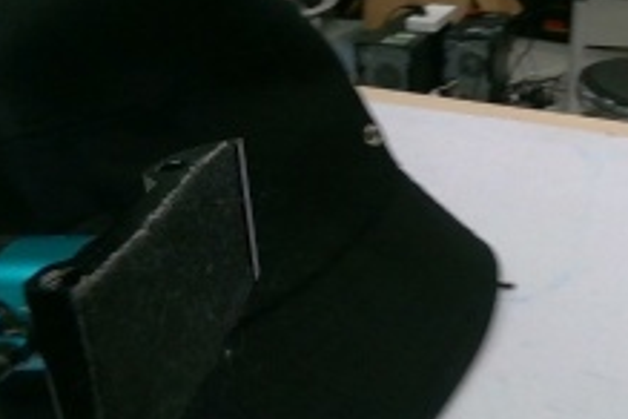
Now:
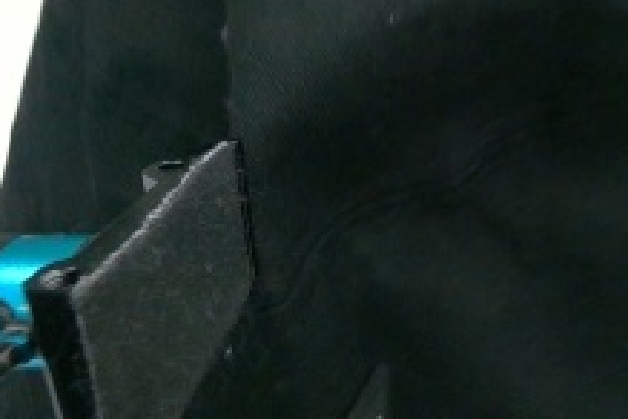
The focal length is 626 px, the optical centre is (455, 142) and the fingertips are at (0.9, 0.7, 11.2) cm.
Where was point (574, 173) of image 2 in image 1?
[236, 98]
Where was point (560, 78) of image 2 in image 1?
[209, 33]
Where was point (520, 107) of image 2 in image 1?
[189, 55]
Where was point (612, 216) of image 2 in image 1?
[265, 123]
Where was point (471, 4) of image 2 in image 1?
out of view
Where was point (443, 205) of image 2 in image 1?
[148, 124]
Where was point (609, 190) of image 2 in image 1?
[260, 106]
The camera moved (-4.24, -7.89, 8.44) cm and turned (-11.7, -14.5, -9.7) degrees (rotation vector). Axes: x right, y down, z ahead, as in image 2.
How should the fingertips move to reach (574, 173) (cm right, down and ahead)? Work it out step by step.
In image 1: (236, 98)
Lens distortion: small
Corrected for the turn = (236, 98) rotated by (11.7, 14.5, 9.7) degrees = (418, -52)
Parallax in y = -52 - 173 = -225 px
Pixels from centre = -52 - 142 = -194 px
Depth = (focal length * move down - pixels from centre * move ahead) / parallax = (626 * (-7.89) - (-194) * 8.44) / (-225) = (-4939.14 - (-1637.36)) / (-225) = -3301.78 / (-225) = 14.7 cm
Right of the camera = (x - centre x) * depth / focal length = (574 - 455) * 14.7 / 626 = 2.8 cm
Down from the camera = (y - centre y) * depth / focal length = (173 - 142) * 14.7 / 626 = 0.7 cm
From the fingertips = (right, down, depth) - fingertips = (2.8, 0.7, 14.7) - (0.9, 0.7, 11.2) = (1.9, 0.0, 3.5) cm
Between the fingers? no
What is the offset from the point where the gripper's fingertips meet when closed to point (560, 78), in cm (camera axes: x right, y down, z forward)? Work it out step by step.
In image 1: (209, 33)
Lens distortion: small
Corrected for the turn = (209, 33) rotated by (11.7, 14.5, 9.7) degrees = (401, -122)
Parallax in y = -122 - 78 = -200 px
Pixels from centre = -122 - 142 = -264 px
Depth = (focal length * move down - pixels from centre * move ahead) / parallax = (626 * (-7.89) - (-264) * 8.44) / (-200) = (-4939.14 - (-2228.16)) / (-200) = -2710.98 / (-200) = 13.6 cm
Right of the camera = (x - centre x) * depth / focal length = (560 - 455) * 13.6 / 626 = 2.3 cm
Down from the camera = (y - centre y) * depth / focal length = (78 - 142) * 13.6 / 626 = -1.4 cm
From the fingertips = (right, down, depth) - fingertips = (2.3, -1.4, 13.6) - (0.9, 0.7, 11.2) = (1.4, -2.1, 2.4) cm
Between the fingers? no
